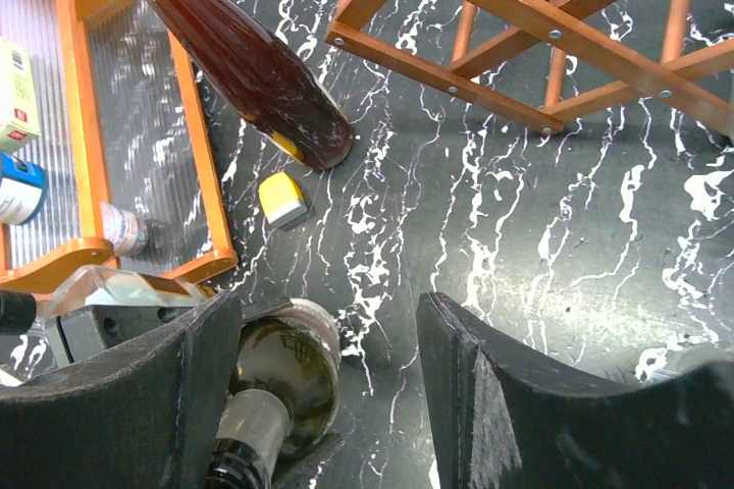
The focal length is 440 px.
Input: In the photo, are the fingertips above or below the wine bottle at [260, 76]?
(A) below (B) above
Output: A
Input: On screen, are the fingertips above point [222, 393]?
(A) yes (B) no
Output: A
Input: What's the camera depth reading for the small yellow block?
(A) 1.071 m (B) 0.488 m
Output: B
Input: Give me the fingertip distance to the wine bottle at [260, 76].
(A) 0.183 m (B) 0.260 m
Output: B
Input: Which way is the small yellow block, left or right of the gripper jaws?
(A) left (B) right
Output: A
